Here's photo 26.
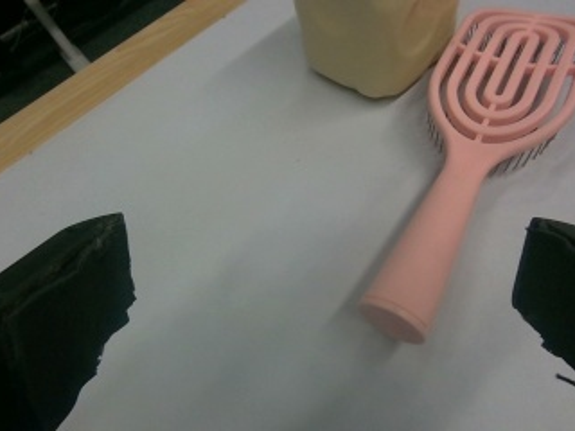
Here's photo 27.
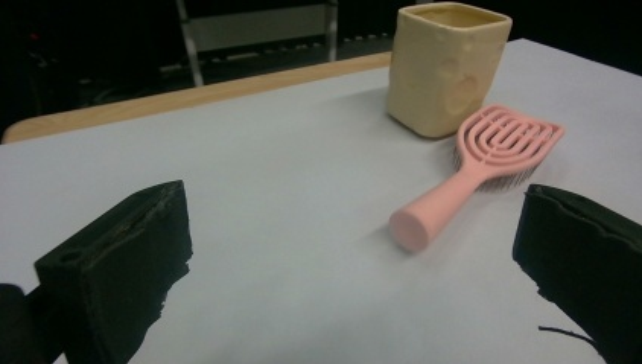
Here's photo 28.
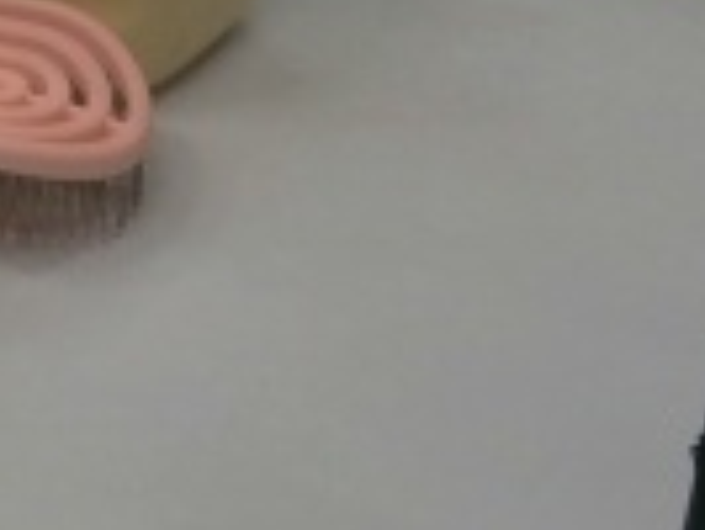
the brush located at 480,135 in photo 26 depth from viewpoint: 20.1 cm
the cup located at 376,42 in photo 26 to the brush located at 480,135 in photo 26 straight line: 7.7 cm
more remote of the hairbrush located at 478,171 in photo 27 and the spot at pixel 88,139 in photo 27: the spot at pixel 88,139 in photo 27
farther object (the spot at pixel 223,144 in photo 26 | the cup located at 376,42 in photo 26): the spot at pixel 223,144 in photo 26
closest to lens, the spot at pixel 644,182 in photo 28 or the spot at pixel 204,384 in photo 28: the spot at pixel 204,384 in photo 28
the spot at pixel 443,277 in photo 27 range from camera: 21.8 cm
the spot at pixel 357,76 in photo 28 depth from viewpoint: 34.2 cm
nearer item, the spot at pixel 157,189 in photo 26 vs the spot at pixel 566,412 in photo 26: the spot at pixel 566,412 in photo 26
